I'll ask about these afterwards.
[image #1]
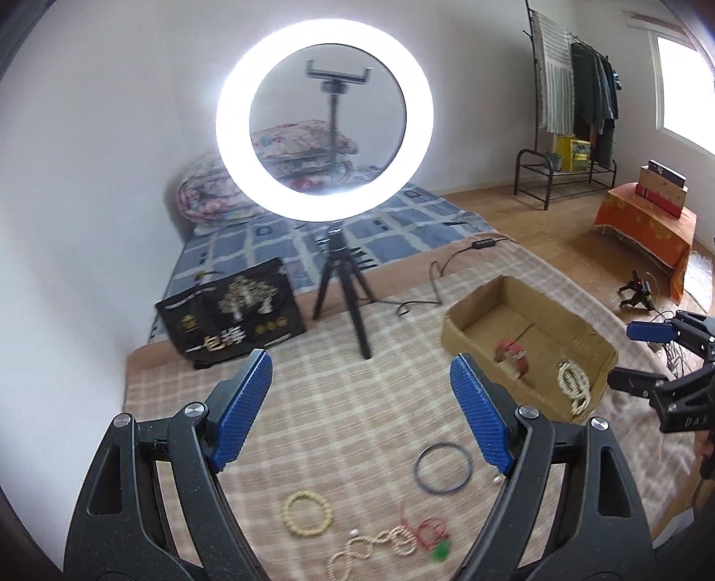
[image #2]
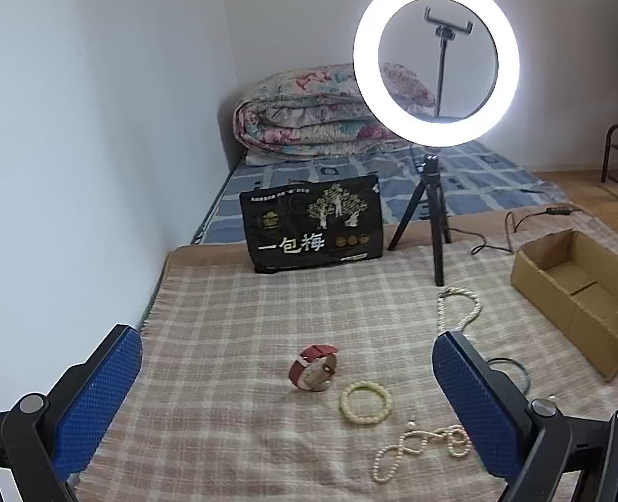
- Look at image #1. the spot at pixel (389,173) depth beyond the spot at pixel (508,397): 10.1 inches.
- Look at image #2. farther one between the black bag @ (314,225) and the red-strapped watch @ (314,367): The black bag.
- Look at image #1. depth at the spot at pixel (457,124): 61.8 inches.
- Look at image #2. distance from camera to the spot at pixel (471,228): 26.3 inches.
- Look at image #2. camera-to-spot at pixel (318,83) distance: 43.5 inches.
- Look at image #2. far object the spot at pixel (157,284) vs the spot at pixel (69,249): The spot at pixel (157,284).
